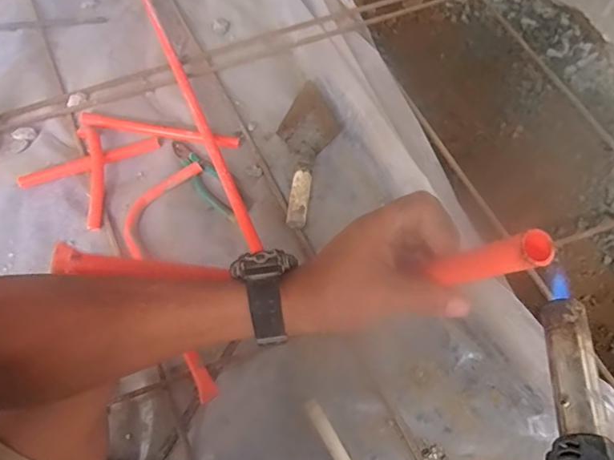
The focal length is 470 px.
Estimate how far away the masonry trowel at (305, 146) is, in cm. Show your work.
Opposite edges: (331, 104), (287, 224)
True span ≈ 23.7 cm
Span in the image = √((331 − 287)² + (224 − 104)²) = 128 px
Depth = focal length × true span / span in the image = 470 × 23.7 / 128 = 87.0 cm
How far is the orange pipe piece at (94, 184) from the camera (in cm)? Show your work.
Opposite edges: (89, 127), (99, 229)
True span ≈ 18.8 cm
Span in the image = √((99 − 89)² + (229 − 127)²) = 102 px
Depth = focal length × true span / span in the image = 470 × 18.8 / 102 = 86.6 cm
